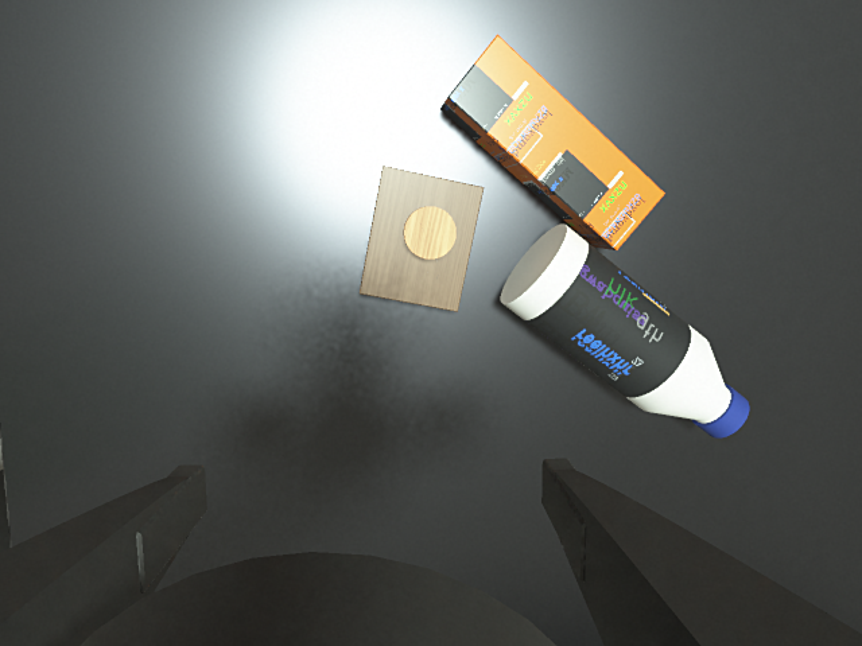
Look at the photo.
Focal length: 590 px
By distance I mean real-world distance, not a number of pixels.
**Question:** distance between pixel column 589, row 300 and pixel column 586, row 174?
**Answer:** 0.07 meters

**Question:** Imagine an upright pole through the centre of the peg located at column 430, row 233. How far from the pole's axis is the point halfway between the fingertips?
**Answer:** 0.07 meters

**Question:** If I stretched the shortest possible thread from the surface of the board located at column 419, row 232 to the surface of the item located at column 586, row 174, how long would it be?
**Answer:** 0.02 meters

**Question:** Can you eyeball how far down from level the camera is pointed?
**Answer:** 78 deg

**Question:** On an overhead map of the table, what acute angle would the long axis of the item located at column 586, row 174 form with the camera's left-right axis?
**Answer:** 40 deg

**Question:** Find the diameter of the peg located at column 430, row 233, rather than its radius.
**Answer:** 0.03 meters

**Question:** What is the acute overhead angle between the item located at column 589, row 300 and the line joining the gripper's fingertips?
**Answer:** 37 deg

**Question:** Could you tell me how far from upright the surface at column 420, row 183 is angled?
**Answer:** 90 deg

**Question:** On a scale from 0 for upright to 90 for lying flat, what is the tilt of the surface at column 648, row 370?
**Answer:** 70 deg

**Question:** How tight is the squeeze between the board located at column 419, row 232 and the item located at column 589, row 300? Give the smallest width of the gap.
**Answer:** 0.02 meters

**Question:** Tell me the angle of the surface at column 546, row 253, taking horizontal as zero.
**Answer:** 90 deg

